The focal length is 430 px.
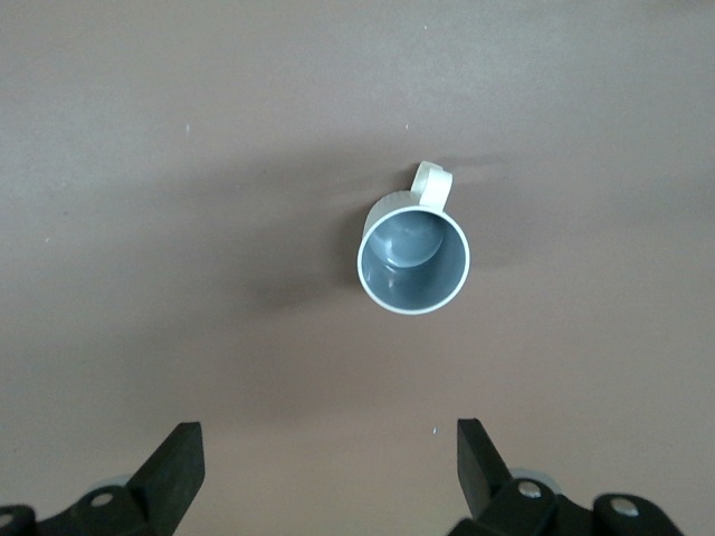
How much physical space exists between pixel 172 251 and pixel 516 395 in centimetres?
39.2

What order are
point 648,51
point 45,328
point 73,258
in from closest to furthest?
point 648,51
point 73,258
point 45,328

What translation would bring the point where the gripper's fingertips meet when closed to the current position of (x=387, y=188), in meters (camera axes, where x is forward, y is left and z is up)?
(0.236, -0.035, 0.135)

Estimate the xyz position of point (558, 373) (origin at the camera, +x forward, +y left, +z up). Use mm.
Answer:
(458, -211, -111)

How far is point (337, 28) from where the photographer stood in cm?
35.5

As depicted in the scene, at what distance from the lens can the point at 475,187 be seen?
39.6 cm

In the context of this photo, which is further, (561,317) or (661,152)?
(561,317)

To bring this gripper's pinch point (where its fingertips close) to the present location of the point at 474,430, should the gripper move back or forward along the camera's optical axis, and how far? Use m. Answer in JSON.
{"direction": "back", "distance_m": 0.027}

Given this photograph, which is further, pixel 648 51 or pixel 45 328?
pixel 45 328

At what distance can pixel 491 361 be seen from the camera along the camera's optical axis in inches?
17.98

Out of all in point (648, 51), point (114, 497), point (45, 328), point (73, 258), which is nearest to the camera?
point (114, 497)

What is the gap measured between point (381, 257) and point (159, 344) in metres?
0.260

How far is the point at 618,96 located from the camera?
14.33 inches

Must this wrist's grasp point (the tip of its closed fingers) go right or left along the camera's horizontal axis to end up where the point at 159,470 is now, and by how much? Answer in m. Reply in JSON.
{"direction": "left", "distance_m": 0.044}

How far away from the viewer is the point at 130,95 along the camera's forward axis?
0.380 m

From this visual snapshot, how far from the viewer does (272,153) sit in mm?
392

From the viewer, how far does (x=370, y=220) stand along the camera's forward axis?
0.369 metres

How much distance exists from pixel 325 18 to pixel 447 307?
0.285 metres

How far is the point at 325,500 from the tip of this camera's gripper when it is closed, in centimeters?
43.7

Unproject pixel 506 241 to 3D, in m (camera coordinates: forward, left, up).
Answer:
(0.412, -0.139, 0.027)

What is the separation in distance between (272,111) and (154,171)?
0.126 meters

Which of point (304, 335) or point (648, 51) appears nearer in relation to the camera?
point (648, 51)

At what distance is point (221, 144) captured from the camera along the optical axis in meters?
0.391

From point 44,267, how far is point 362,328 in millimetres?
334

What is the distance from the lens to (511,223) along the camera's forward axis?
1.331ft

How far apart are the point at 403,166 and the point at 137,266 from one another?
283mm

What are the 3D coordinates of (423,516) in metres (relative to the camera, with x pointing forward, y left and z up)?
(0.537, -0.080, -0.309)
